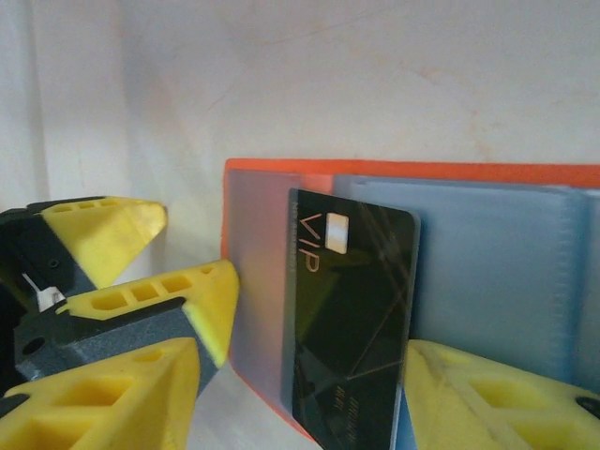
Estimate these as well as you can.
Give me the depth of the black card near (x=352, y=328). Roughly is fine.

Roughly 11 cm

More than 60 cm between the camera and the point at (x=77, y=165)? Yes or no?

No

From the camera's point of view, how much farther is the point at (x=127, y=224) than the point at (x=293, y=37)? Roughly is fine.

Roughly 8 cm

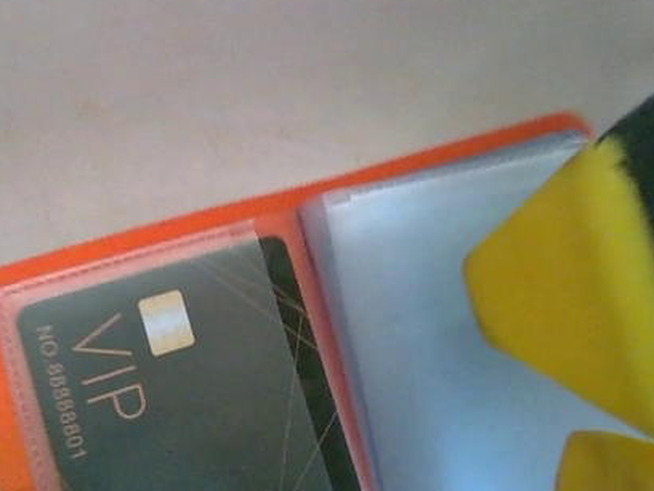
Give me the depth of the point at (x=172, y=89). Roughly is fine.

Roughly 14 cm

More than 30 cm between the camera and the table near (x=143, y=10)? Yes or no?

No

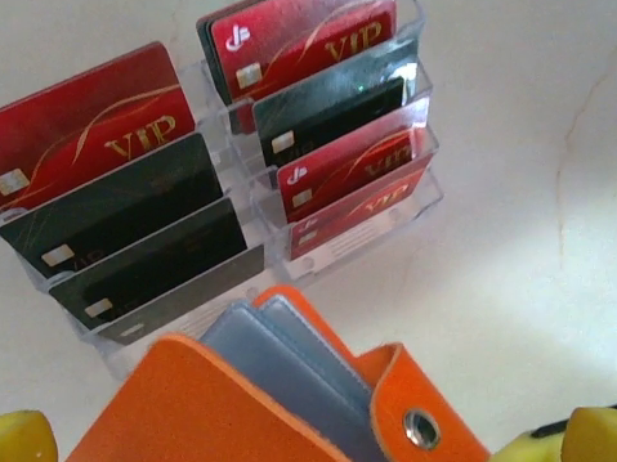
Give me the depth of the card holder near (x=235, y=442). Roughly is fine.

Roughly 11 cm

More than 39 cm between the camera and the point at (x=322, y=147)? Yes or no?

No

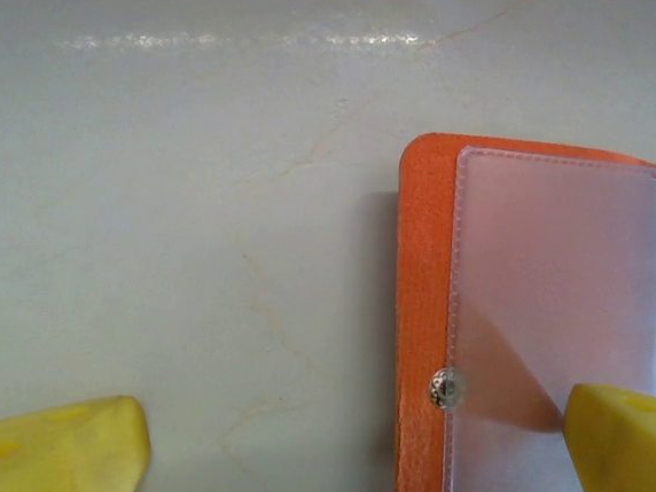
Give me the depth of the point at (x=567, y=281). Roughly is fine.

Roughly 9 cm

More than 6 cm between the camera and the point at (x=422, y=463)? Yes or no?

Yes

